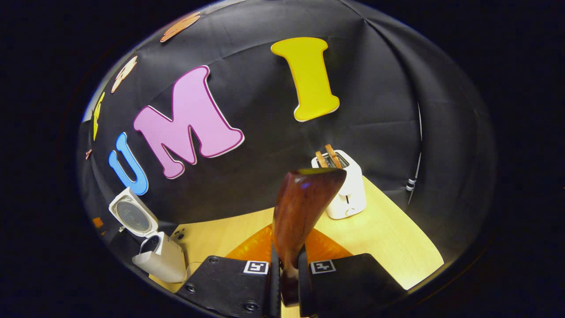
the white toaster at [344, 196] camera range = 12.6 inches
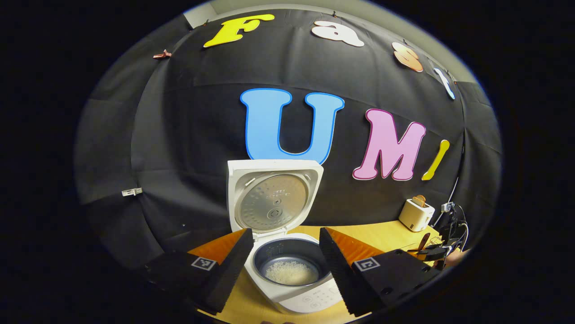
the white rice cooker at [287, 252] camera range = 15.0 inches
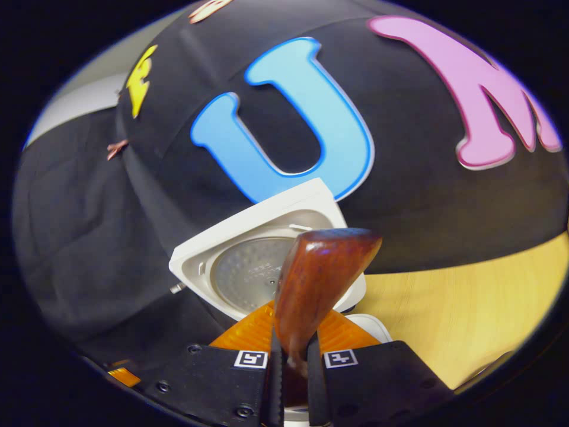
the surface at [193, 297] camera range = 26.1 inches
